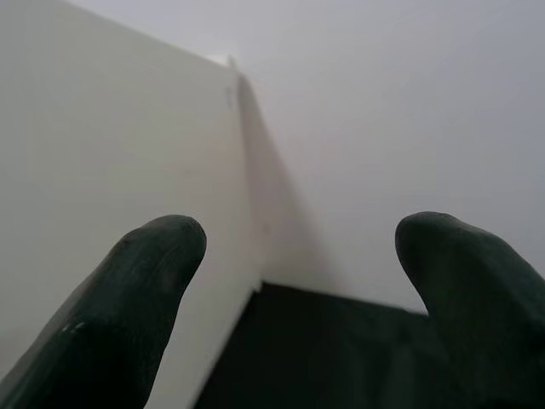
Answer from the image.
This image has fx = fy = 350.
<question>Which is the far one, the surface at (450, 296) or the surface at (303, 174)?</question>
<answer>The surface at (303, 174), it's more distant.</answer>
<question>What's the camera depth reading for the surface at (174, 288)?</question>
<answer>3.1 inches from the camera.</answer>
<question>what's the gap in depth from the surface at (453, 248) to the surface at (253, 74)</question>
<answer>Approximately 15.2 inches.</answer>
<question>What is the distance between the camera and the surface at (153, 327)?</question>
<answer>Approximately 2.7 inches.</answer>
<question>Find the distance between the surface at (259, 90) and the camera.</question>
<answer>I'd estimate 18.5 inches.</answer>
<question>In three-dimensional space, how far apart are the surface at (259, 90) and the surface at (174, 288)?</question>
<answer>That's roughly 16.7 inches.</answer>
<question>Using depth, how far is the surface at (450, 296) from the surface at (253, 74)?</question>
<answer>Close to 17.1 inches.</answer>
